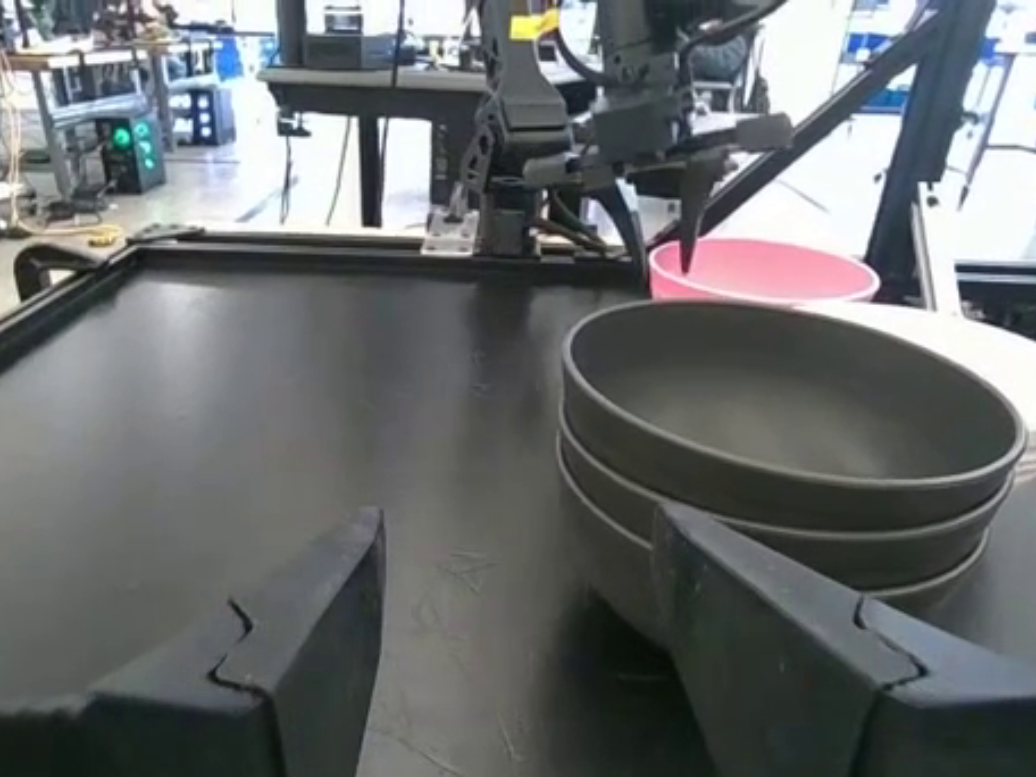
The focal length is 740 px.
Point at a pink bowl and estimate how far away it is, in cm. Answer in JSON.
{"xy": [755, 271], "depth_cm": 56.9}
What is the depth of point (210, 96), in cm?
541.9
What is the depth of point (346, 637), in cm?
8.2
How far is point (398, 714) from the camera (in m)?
0.268
